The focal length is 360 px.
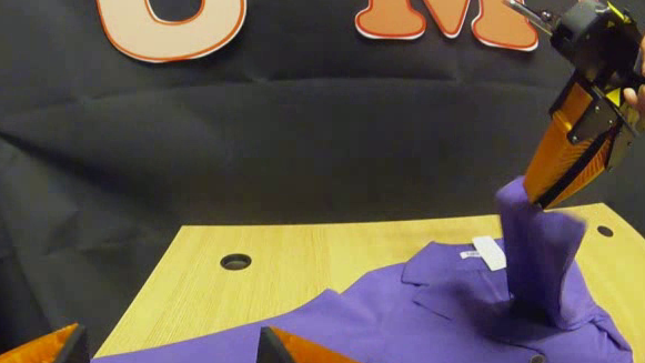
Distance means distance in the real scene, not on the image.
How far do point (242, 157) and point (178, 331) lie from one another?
391 millimetres

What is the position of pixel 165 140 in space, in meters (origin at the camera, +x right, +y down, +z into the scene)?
(-0.303, -0.095, 0.643)

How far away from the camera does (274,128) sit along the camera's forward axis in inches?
25.87

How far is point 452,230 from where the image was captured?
76.1 cm

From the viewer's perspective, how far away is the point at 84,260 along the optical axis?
0.682 meters

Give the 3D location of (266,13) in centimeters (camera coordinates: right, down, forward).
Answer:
(-6.9, -32.8, 55.4)

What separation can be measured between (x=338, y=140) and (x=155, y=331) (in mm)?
491

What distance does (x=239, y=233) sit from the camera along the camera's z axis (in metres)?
0.728

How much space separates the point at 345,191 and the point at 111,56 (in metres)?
0.559

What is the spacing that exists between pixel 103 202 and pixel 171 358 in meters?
0.496

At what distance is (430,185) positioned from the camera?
75.0 centimetres

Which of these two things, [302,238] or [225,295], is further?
[302,238]

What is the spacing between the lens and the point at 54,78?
549 mm

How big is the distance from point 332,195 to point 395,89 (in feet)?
0.898

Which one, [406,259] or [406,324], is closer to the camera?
[406,324]

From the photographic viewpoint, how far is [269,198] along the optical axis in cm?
72.9

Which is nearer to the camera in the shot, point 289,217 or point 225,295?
point 225,295

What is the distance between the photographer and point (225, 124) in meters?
0.645

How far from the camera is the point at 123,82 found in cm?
57.9

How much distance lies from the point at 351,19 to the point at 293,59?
13.7 centimetres

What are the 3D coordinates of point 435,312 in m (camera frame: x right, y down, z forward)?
(0.201, 0.222, 0.520)
